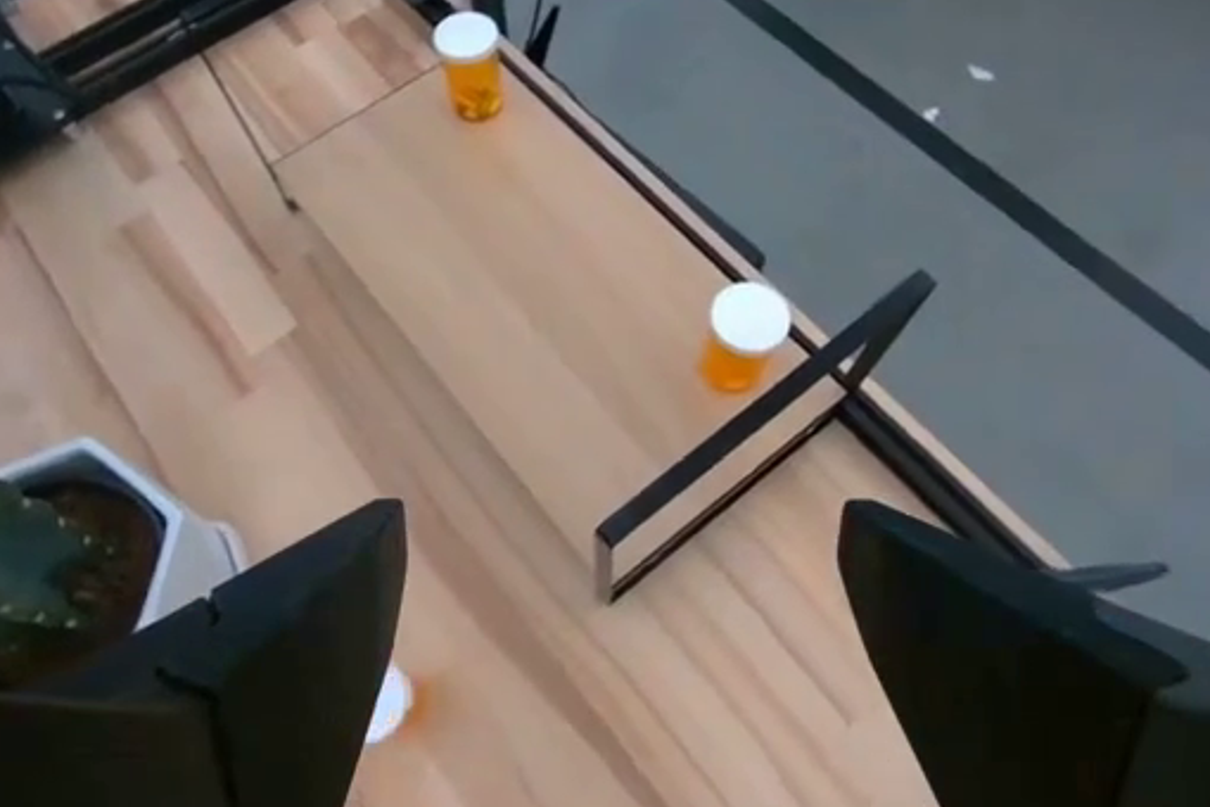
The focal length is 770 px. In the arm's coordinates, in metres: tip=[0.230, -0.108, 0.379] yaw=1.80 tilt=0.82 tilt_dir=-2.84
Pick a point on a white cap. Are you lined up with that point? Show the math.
White cap: at (750, 312)
Going straight down, the gripper lands at: (624, 715)
Offset right in the picture ≈ 0.078 m
Offset up in the picture ≈ 0.206 m
Picture right, in the arm's axes = (cos(yaw), sin(yaw)) = (cos(1.80), sin(1.80)) = (-0.227, 0.974)
Picture up, in the arm's axes = (-sin(yaw), cos(yaw)) = (-0.974, -0.227)
Move = offset right × picture right + offset up × picture up = 0.078 × (-0.227, 0.974) + 0.206 × (-0.974, -0.227) = (-0.218, 0.029) m
Goal = tip + move = (0.230, -0.108) + (-0.218, 0.029) = (0.012, -0.079) m
Length of the move = √((-0.218)² + 0.029²) = 0.220 m
Lined up (within 0.02 m)? 0.220 ≥ 0.02, so no
